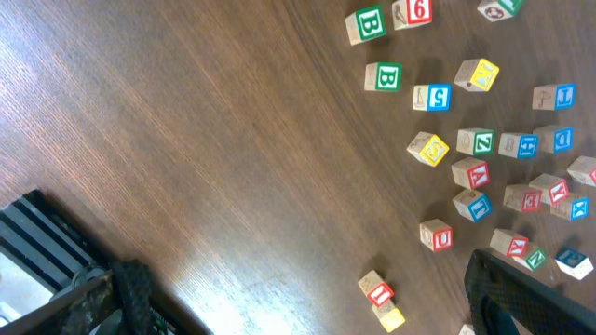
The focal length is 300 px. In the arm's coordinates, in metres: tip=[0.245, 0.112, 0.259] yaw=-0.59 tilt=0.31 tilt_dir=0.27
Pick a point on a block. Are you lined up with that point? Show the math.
Block: at (479, 71)
Going straight down, the gripper lands at: (251, 146)
Gap right in the picture ≈ 0.269 m
Gap up in the picture ≈ 0.090 m
Picture right, in the arm's axes = (cos(yaw), sin(yaw)) = (cos(-0.59), sin(-0.59)) = (0.831, -0.556)
Picture up, in the arm's axes = (-sin(yaw), cos(yaw)) = (0.556, 0.831)
Move = gap right × picture right + gap up × picture up = 0.269 × (0.831, -0.556) + 0.090 × (0.556, 0.831) = (0.274, -0.075) m
New position = tip + move = (0.245, 0.112) + (0.274, -0.075) = (0.519, 0.037) m
Length of the move = √(0.274² + (-0.075)²) = 0.284 m
Lined up (within 0.02 m)? 0.284 ≥ 0.02, so no
